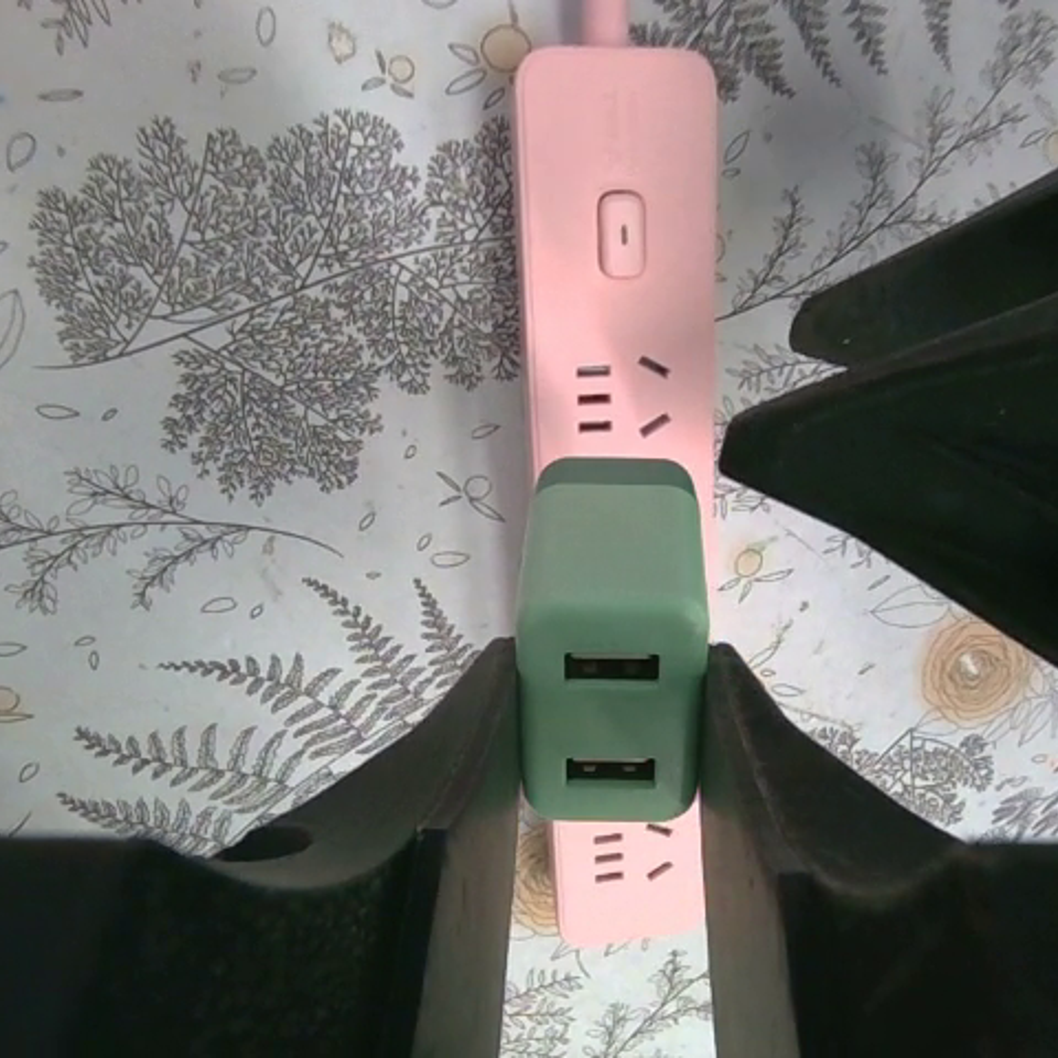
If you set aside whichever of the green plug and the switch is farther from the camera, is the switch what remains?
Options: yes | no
no
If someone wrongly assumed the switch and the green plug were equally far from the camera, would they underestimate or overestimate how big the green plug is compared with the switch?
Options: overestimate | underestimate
overestimate
